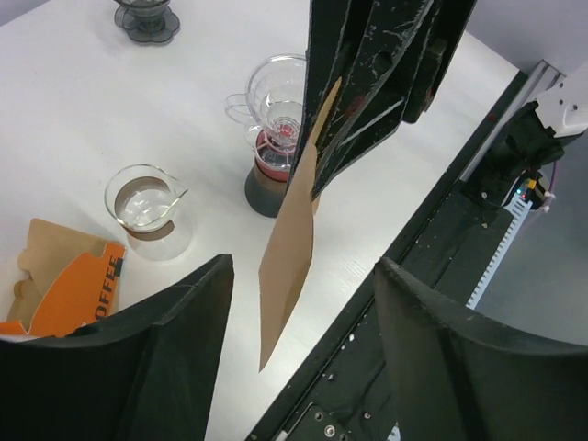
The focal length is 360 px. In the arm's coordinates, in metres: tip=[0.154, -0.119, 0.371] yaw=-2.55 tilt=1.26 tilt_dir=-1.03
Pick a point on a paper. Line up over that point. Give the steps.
Paper: at (287, 259)
Where the gripper would land: (298, 271)
Error right in the picture ≈ -0.004 m
Error up in the picture ≈ 0.007 m
Picture right, in the arm's axes = (cos(yaw), sin(yaw)) = (cos(-2.55), sin(-2.55)) = (-0.830, -0.558)
Picture up, in the arm's axes = (-sin(yaw), cos(yaw)) = (0.558, -0.830)
Move = error right × picture right + error up × picture up = -0.004 × (-0.830, -0.558) + 0.007 × (0.558, -0.830) = (0.007, -0.004) m
New position = tip + move = (0.154, -0.119) + (0.007, -0.004) = (0.161, -0.123) m
Distance to move = √(0.007² + (-0.004)²) = 0.008 m
Lined up to begin with (within 0.02 m)? 0.008 < 0.02, so yes
